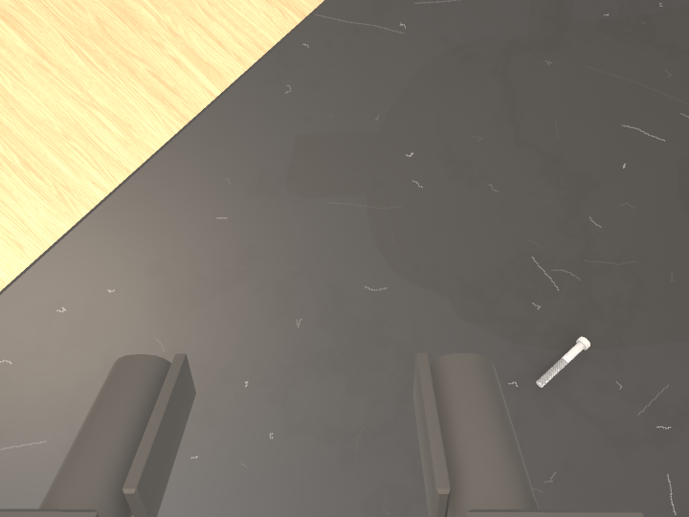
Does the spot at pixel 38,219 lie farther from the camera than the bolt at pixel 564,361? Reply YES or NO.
YES

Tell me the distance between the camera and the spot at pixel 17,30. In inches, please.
The distance from the camera to the spot at pixel 17,30 comes out to 35.3 inches.

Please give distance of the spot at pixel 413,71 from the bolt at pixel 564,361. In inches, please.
The distance separating the spot at pixel 413,71 and the bolt at pixel 564,361 is roughly 5.0 inches.

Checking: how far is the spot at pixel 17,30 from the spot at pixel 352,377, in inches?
As the crow flies, the spot at pixel 17,30 to the spot at pixel 352,377 is 39.4 inches.

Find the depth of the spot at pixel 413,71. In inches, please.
The picture puts the spot at pixel 413,71 at a depth of 8.5 inches.

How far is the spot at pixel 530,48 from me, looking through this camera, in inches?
Looking through the camera, the spot at pixel 530,48 is about 8.8 inches away.

